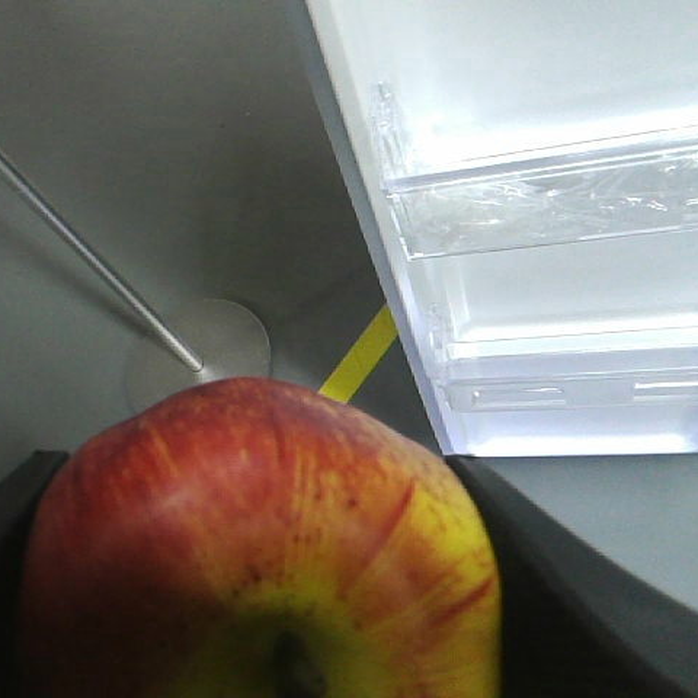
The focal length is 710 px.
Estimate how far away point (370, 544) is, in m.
0.082
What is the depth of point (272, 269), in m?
1.345
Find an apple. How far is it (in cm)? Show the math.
Position in the image: (247, 541)
Opposite edges: (29, 538), (487, 538)
Size in pixels = 487 - 29 = 458 px
Real size ≈ 5.5 cm
Depth = focal length * real size / size in pixels = 710 * 5.5 / 458 = 8.5 cm
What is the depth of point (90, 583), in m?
0.079
